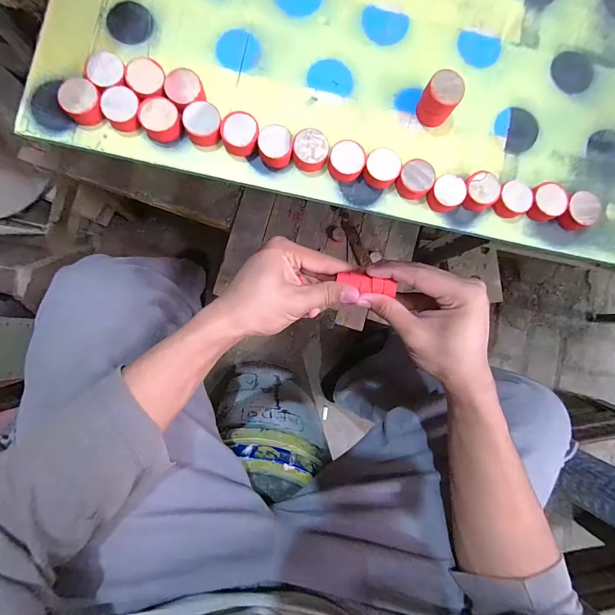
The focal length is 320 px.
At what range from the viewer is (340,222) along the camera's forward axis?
1.774ft

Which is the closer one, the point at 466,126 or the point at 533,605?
the point at 466,126

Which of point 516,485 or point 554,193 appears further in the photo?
point 516,485

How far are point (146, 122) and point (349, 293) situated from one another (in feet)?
0.60

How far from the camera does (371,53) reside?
8.35 inches

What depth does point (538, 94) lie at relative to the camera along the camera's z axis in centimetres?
21.9

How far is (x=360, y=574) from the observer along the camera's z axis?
1.037ft

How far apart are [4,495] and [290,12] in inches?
14.45

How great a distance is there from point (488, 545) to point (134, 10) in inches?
19.16

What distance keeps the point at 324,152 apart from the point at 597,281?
1107mm

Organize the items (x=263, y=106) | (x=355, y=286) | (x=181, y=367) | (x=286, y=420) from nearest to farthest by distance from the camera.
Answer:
(x=263, y=106)
(x=181, y=367)
(x=355, y=286)
(x=286, y=420)

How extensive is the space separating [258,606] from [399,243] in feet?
1.69

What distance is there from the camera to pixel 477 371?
0.26 meters

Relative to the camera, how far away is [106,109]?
185 millimetres

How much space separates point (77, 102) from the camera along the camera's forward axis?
0.18m

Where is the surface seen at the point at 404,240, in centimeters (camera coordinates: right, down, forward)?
(17.0, -11.8, 55.9)

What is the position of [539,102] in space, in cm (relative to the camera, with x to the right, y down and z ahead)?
(16.0, -14.2, 21.9)

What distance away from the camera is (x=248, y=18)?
0.672 ft

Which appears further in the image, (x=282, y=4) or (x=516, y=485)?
(x=516, y=485)

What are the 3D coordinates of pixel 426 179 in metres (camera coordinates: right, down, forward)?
(0.074, -0.080, 0.198)

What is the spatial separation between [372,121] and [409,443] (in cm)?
35.2

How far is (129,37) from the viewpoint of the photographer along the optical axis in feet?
0.65

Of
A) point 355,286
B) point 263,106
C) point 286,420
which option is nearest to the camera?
point 263,106
